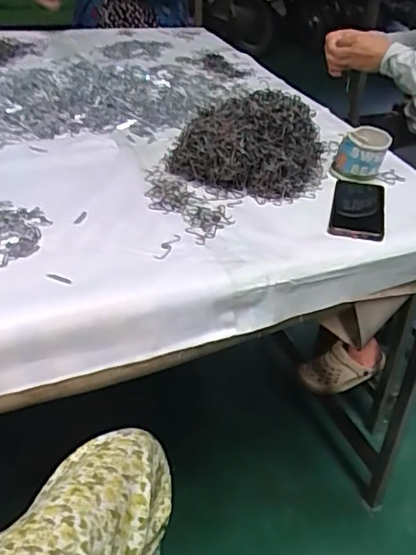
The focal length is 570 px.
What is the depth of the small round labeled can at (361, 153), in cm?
97.4
